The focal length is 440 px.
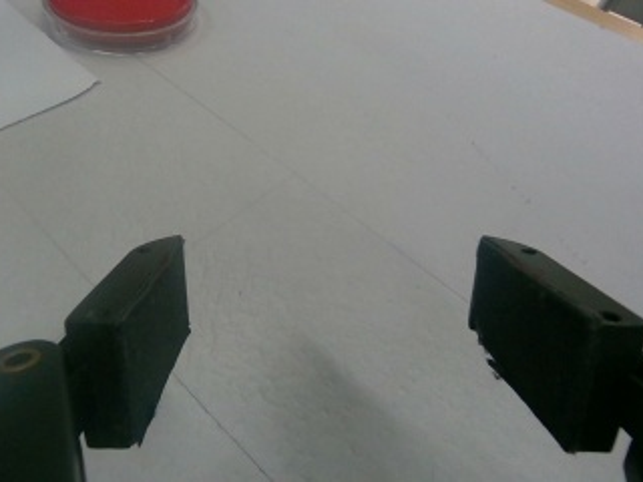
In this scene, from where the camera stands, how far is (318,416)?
0.129m

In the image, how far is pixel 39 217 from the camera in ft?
0.495

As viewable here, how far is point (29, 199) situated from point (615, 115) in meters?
0.314

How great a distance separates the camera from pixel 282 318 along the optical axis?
0.483 ft

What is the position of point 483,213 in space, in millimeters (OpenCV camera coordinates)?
(71, -12, 198)

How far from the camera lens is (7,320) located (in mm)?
127

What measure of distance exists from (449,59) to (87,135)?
21.4cm

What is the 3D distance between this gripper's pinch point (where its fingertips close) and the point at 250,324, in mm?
44

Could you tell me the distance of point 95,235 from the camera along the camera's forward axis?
15.1cm

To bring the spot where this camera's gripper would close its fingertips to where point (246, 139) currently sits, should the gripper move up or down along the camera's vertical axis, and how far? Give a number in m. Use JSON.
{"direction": "up", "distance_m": 0.055}

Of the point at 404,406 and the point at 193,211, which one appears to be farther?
the point at 193,211

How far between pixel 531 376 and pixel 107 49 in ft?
0.765

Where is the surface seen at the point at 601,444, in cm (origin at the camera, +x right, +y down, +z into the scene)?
(4.5, 3.3, 7.4)

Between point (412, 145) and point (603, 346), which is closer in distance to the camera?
point (603, 346)

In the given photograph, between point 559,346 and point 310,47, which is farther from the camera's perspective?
point 310,47

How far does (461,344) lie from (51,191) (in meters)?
0.161

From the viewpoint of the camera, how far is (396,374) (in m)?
0.143

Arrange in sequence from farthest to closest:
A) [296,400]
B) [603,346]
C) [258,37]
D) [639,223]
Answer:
[258,37] → [639,223] → [296,400] → [603,346]

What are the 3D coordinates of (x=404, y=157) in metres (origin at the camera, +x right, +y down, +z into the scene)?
(0.039, -0.040, 0.210)

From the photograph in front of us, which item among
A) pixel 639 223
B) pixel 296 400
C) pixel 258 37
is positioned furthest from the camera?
pixel 258 37

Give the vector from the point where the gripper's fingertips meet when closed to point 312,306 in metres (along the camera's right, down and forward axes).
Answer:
(-0.004, 0.014, 0.039)

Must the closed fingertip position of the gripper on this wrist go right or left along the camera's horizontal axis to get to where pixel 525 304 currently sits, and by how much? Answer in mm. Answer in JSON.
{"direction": "right", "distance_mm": 37}

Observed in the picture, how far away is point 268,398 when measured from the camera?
0.130 metres

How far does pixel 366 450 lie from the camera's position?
0.126m

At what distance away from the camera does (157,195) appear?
16.7 cm

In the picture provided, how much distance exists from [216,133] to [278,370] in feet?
0.370

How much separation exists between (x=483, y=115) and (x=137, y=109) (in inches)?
7.08
